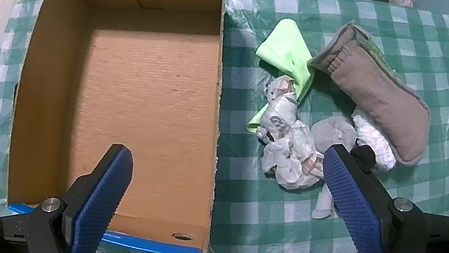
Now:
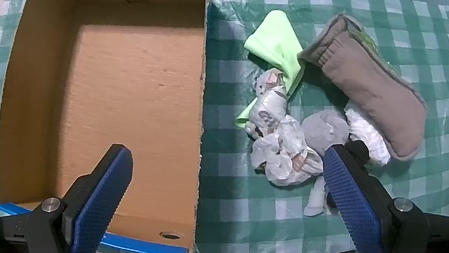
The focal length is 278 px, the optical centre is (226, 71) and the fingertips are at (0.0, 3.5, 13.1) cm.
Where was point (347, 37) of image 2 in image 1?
[355, 45]
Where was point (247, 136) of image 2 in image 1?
[258, 141]
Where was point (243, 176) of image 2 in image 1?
[254, 180]
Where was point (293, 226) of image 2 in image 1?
[301, 229]
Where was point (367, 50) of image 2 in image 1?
[374, 58]
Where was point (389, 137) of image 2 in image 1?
[395, 142]
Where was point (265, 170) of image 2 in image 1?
[275, 173]
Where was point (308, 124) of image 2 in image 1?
[317, 130]
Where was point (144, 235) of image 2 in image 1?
[157, 236]
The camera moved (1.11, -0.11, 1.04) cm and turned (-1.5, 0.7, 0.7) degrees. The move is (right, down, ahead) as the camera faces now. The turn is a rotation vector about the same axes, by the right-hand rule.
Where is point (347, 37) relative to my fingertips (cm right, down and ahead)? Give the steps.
Match in image 1: (355, 45)
Lens distortion: too large to triangulate
Depth ≈ 31.5 cm
Right of the camera ≈ 14.7 cm
Down from the camera ≈ -4.1 cm
Offset = (right, down, depth) - fingertips = (14.7, -4.1, 31.5) - (0.0, 3.5, 13.1) = (14.7, -7.6, 18.4) cm
Would closing now pinch that exact spot? no
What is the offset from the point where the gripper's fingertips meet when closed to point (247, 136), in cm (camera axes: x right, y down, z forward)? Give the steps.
Match in image 1: (258, 141)
Lens distortion: small
Corrected for the turn = (258, 141) rotated by (1.5, -0.7, -0.7) degrees = (255, 133)
Shift in x = 255 - 247 = 8 px, too small to triangulate
Depth ≈ 33.5 cm
Right of the camera ≈ 2.6 cm
Down from the camera ≈ 8.0 cm
Offset = (right, down, depth) - fingertips = (2.6, 8.0, 33.5) - (0.0, 3.5, 13.1) = (2.6, 4.5, 20.4) cm
Would closing now pinch that exact spot? no
